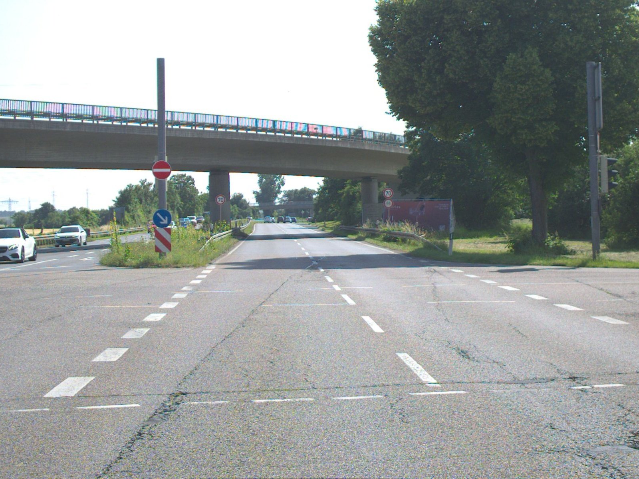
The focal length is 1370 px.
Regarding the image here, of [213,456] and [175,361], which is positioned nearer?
[213,456]

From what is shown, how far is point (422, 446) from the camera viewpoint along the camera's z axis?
29.8ft

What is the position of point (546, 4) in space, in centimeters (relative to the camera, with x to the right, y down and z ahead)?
(856, -878, 5158)

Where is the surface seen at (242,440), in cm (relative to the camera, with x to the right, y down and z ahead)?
(-53, 137, 933)

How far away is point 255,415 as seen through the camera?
1051cm

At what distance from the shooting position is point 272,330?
61.0 ft

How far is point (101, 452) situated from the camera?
29.1 ft

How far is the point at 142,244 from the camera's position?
48651 millimetres

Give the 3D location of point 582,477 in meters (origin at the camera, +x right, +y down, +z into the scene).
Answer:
(1.53, 1.38, 8.00)

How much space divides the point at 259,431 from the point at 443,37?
43472mm

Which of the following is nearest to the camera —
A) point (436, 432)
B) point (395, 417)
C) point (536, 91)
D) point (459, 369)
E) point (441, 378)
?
point (436, 432)

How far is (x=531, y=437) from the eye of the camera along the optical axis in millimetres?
9517

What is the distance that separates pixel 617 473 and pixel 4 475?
12.1 ft

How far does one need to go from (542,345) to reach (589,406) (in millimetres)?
5281

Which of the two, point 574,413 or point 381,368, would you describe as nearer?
point 574,413

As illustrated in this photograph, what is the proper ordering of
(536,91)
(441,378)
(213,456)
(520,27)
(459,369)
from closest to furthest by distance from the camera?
(213,456) < (441,378) < (459,369) < (536,91) < (520,27)

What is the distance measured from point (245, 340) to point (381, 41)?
37.6 metres

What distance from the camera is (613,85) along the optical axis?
42.0 meters

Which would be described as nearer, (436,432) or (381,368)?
(436,432)

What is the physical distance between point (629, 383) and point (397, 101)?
4462 centimetres

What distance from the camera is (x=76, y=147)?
260ft

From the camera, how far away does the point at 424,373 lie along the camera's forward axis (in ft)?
43.9

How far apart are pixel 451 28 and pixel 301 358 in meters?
38.9
